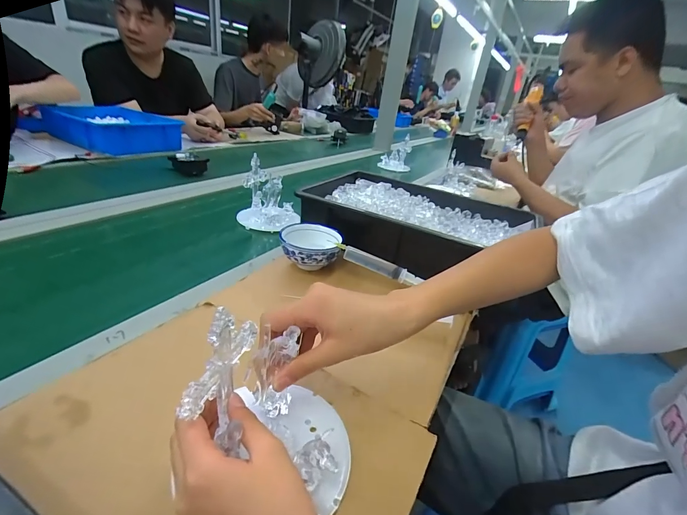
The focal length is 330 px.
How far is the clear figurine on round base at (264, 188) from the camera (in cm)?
69.1
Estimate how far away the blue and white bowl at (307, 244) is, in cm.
53.1
